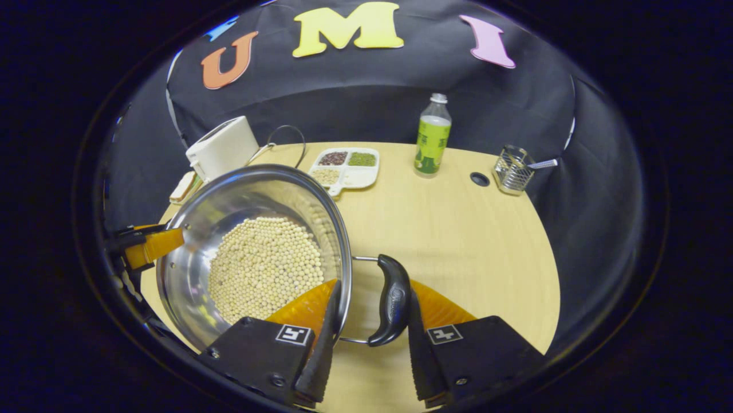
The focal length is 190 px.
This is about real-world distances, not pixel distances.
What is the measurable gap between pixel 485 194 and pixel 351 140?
1.599ft

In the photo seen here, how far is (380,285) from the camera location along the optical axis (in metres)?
0.25

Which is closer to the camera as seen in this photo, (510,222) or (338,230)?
(338,230)

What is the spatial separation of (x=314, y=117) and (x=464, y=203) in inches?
22.31

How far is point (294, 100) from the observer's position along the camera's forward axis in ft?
1.61

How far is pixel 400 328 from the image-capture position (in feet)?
0.30

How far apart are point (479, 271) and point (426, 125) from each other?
0.32 metres

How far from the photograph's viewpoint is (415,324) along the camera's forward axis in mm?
78

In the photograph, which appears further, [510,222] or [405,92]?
[405,92]

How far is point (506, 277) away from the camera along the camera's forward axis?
0.768 feet

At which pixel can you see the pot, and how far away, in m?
[254,253], 0.196 m

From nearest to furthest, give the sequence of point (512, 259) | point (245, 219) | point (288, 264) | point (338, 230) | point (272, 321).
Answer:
point (272, 321) → point (338, 230) → point (288, 264) → point (245, 219) → point (512, 259)

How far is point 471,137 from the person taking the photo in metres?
0.55

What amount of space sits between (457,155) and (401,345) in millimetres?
549

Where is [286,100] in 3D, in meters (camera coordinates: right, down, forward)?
(-0.288, -0.439, 0.489)

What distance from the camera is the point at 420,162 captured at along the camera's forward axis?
1.265ft

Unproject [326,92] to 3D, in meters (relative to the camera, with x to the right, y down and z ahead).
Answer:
(-0.137, -0.439, 0.474)

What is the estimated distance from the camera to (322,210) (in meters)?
0.17
